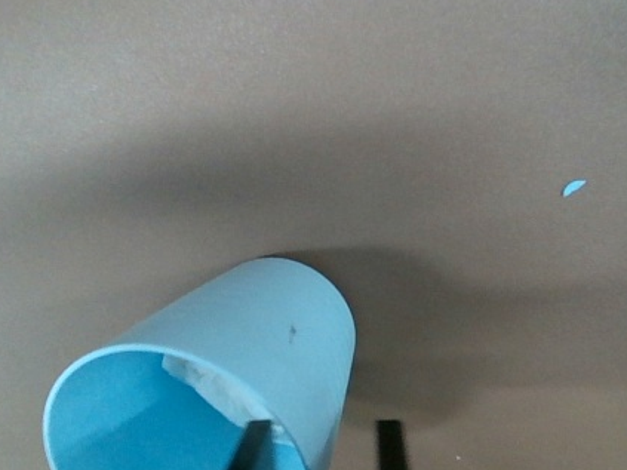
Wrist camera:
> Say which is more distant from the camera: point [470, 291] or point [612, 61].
point [470, 291]
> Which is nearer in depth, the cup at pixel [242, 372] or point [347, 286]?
cup at pixel [242, 372]
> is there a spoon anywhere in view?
No, there's no spoon in view.
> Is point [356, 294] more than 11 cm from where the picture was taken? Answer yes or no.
Yes
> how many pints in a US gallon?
8 pints
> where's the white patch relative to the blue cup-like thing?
The white patch is inside the blue cup-like object.
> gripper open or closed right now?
Open, fingers apart
